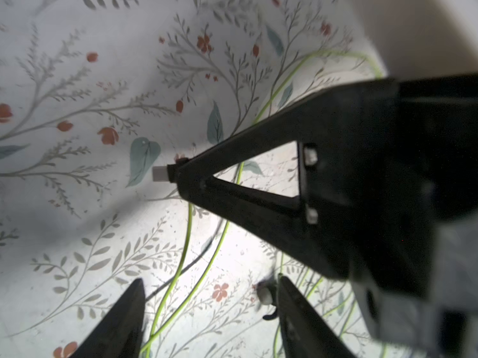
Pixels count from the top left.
Q1. Tell me the distance from the camera to the earbud at <264, 294>. Roughly is fine.
A1. about 7in

Q2. My fingers vs the earbud at <264, 294>: how far apart, left to right? Roughly is fine.
A2. right 2in

